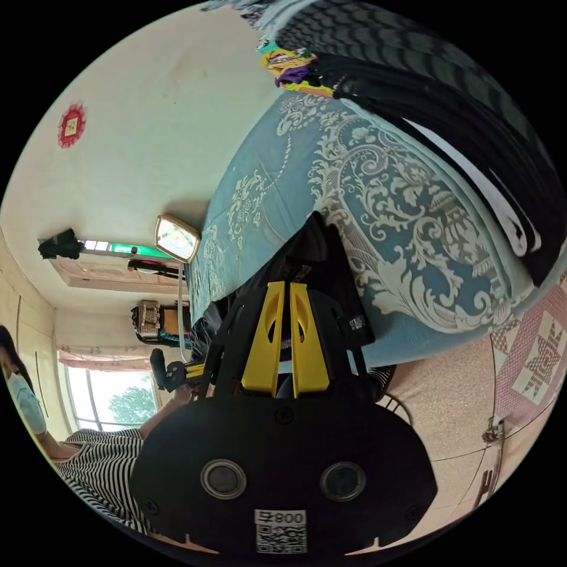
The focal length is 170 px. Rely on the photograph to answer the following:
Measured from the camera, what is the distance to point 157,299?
2658mm

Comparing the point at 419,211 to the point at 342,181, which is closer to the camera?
the point at 419,211

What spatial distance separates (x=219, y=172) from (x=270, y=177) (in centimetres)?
74.9

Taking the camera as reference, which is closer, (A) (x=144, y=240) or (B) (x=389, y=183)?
(B) (x=389, y=183)

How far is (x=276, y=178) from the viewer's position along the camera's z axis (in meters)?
0.49

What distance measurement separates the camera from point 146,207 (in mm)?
1019

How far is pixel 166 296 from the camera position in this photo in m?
2.60

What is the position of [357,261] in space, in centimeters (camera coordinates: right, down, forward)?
(12.6, -4.7, 26.9)

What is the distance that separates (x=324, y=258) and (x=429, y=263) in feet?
0.58

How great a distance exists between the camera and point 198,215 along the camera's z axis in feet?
4.24

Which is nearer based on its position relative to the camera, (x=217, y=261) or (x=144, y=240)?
(x=217, y=261)

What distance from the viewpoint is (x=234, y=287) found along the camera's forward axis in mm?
665

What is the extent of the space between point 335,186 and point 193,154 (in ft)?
3.53

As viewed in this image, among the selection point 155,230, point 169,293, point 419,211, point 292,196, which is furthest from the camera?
point 169,293

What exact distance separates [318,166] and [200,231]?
53.48 inches

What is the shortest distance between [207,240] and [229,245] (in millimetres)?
523

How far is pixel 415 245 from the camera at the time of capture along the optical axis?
0.628 feet

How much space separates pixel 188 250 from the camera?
58.33 inches

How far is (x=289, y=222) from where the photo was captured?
0.42m

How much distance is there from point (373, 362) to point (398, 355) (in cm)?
4.8

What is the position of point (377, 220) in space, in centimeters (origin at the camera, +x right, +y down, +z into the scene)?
(15.6, -11.4, 24.0)

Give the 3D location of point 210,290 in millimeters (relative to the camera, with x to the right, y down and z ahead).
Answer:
(-457, 15, 967)

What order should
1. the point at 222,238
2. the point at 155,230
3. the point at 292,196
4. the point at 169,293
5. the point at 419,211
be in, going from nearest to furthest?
the point at 419,211 < the point at 292,196 < the point at 222,238 < the point at 155,230 < the point at 169,293
